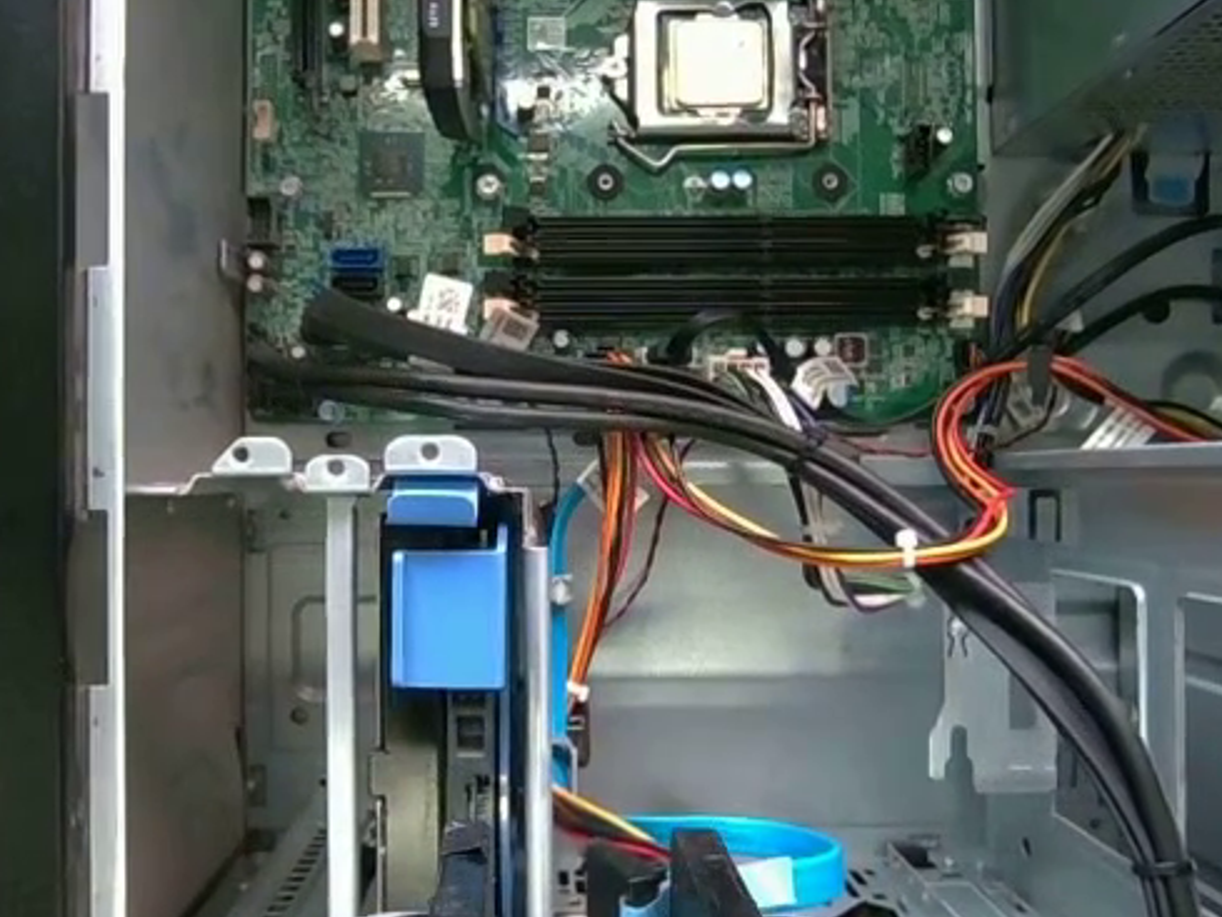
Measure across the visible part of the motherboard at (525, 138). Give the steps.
Real span ~ 24.5 cm
Edges: (246, 138), (975, 138)
Span in the image = 975 - 246 = 729 px
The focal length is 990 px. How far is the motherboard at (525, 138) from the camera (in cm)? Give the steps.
Depth = focal length * real span / span in the image = 990 * 24.5 / 729 = 33.3 cm
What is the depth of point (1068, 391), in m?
0.32
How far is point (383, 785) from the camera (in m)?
0.19
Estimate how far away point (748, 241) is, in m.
0.32
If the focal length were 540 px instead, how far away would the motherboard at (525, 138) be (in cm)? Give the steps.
Depth = focal length * real span / span in the image = 540 * 24.5 / 729 = 18.1 cm
